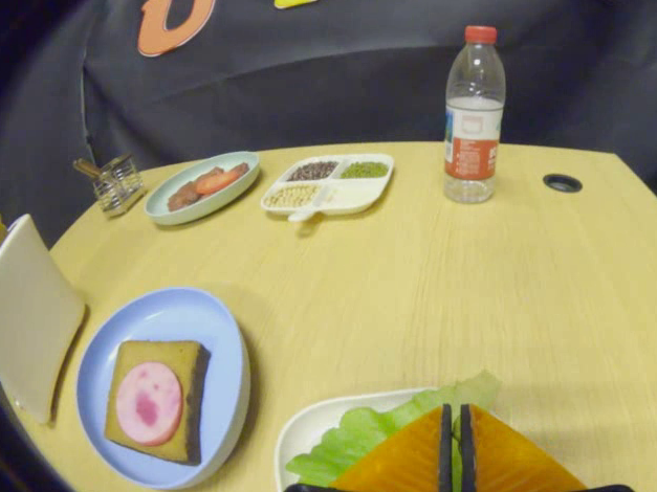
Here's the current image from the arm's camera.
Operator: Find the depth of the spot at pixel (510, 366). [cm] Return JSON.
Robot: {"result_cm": 19.7}
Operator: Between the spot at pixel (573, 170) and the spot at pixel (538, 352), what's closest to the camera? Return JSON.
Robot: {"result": "spot at pixel (538, 352)"}
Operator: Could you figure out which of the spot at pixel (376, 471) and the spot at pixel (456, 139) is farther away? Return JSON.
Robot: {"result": "spot at pixel (456, 139)"}
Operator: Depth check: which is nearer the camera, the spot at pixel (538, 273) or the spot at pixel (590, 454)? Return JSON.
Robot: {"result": "spot at pixel (590, 454)"}
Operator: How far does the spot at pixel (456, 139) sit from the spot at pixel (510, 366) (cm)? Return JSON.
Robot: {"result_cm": 27.0}
